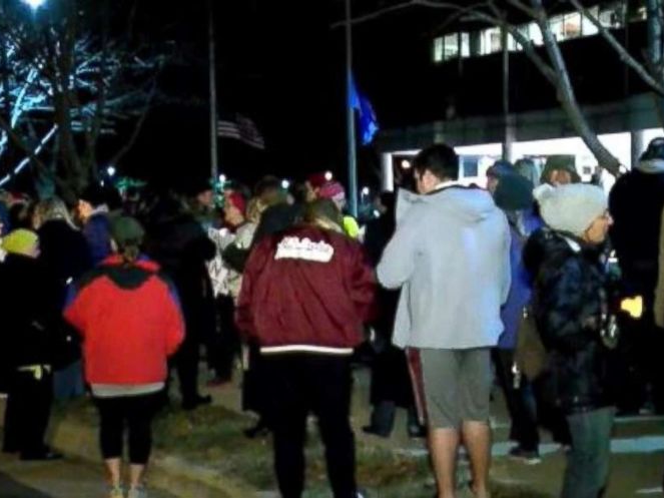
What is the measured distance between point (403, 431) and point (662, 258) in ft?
12.8

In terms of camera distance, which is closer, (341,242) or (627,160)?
(341,242)

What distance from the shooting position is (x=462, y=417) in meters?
7.75

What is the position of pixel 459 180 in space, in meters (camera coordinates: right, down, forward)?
(0.65, -0.35, 8.01)

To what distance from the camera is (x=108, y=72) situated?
92.4 ft

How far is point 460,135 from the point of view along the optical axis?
154ft

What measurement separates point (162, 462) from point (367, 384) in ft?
10.8

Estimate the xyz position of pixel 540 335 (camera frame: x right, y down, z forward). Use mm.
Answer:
(918, 379, 6851)

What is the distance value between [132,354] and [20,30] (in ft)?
59.2

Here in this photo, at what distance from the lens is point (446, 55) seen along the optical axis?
5164cm

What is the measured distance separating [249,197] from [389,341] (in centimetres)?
302

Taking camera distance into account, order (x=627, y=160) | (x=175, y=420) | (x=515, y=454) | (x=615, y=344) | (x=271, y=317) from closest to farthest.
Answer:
(x=615, y=344)
(x=271, y=317)
(x=515, y=454)
(x=175, y=420)
(x=627, y=160)

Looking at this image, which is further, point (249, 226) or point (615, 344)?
point (249, 226)

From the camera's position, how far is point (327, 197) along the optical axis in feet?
30.2

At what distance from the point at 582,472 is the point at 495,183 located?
3.06 meters

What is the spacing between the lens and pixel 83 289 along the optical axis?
356 inches

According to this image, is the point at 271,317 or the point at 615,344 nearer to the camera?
the point at 615,344

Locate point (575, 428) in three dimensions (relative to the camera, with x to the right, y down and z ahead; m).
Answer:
(1.07, 0.79, 6.81)

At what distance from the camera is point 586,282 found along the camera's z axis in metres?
6.75

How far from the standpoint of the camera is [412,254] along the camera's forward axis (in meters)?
7.58

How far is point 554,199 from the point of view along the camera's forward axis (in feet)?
22.8

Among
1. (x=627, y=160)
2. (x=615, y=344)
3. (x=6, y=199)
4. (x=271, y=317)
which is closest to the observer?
(x=615, y=344)

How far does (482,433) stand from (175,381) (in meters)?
6.91
